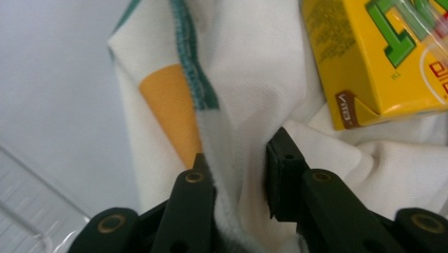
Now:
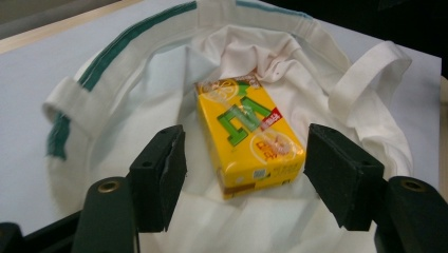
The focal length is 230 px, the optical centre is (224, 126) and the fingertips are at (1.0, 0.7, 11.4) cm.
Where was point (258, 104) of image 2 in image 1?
out of view
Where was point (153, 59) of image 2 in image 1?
out of view
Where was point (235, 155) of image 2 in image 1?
[398, 86]
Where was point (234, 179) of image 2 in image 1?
[381, 120]
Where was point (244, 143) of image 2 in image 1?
[410, 63]
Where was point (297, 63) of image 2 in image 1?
out of view
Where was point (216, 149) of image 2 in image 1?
[366, 70]
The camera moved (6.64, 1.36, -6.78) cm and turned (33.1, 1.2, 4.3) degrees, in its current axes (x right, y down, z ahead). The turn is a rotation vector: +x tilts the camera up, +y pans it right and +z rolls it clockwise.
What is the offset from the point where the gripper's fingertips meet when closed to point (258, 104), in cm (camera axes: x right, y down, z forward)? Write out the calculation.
In image 1: out of view, so can't triangulate
Depth by eye ≈ 20.3 cm
Right of the camera = (x - centre x) × depth / focal length = (258 - 224) × 20.3 / 230 = 3.0 cm
Down from the camera = (y - centre y) × depth / focal length = (104 - 126) × 20.3 / 230 = -1.9 cm
From the fingertips = (right, down, depth) - fingertips = (3.0, -1.9, 20.3) - (1.0, 0.7, 11.4) = (2.0, -2.6, 8.9) cm
Is that point where the fingertips would close? no
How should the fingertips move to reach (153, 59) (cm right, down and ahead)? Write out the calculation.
In image 1: out of view, so can't triangulate
Depth by eye ≈ 21.3 cm
Right of the camera = (x - centre x) × depth / focal length = (153 - 224) × 21.3 / 230 = -6.6 cm
Down from the camera = (y - centre y) × depth / focal length = (59 - 126) × 21.3 / 230 = -6.2 cm
From the fingertips = (right, down, depth) - fingertips = (-6.6, -6.2, 21.3) - (1.0, 0.7, 11.4) = (-7.6, -6.9, 9.9) cm
Is that point where the fingertips would close? no
